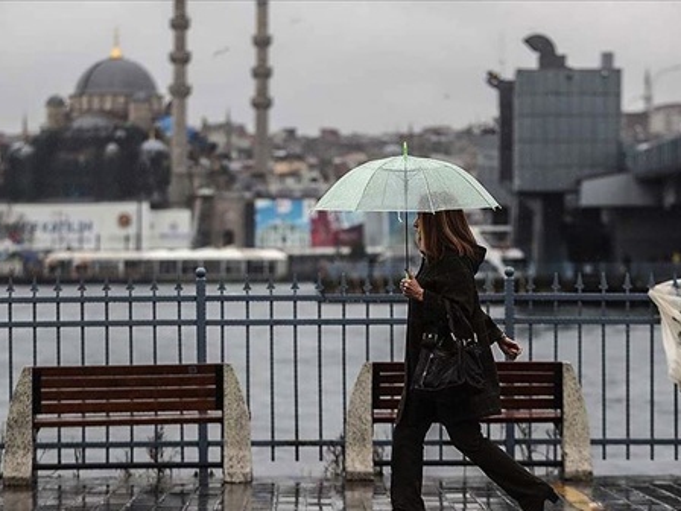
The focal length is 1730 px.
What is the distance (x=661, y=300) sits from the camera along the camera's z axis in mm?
11109

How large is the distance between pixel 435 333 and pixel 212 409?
258 cm

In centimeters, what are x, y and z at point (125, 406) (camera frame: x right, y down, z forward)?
(-133, 93, 1069)

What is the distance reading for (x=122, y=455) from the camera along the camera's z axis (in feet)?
63.9

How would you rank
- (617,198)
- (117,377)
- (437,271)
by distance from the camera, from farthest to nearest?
(617,198), (117,377), (437,271)

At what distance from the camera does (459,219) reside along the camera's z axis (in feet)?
29.1

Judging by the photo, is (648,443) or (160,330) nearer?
(648,443)

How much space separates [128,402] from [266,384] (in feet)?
70.7

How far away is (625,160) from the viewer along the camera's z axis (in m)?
79.8

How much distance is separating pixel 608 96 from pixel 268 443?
68.7m

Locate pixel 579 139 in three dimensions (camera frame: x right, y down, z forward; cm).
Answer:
(1096, -532, 7919)

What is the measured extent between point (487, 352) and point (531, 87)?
7058 cm

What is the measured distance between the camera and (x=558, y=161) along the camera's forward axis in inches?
3135

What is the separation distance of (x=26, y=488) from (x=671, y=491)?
13.3 feet

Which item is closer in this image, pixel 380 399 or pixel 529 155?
pixel 380 399

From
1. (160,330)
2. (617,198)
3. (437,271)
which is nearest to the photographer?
(437,271)

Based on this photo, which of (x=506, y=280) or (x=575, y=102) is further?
(x=575, y=102)

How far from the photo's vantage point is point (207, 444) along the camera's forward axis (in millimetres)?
11523

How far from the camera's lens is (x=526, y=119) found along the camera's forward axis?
78625 mm

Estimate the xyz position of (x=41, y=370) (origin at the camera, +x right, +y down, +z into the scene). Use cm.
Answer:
(-183, 70, 1060)

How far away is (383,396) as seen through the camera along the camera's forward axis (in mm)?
10773

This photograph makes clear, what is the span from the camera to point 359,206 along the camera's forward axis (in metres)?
8.95

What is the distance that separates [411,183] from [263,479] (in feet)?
10.6
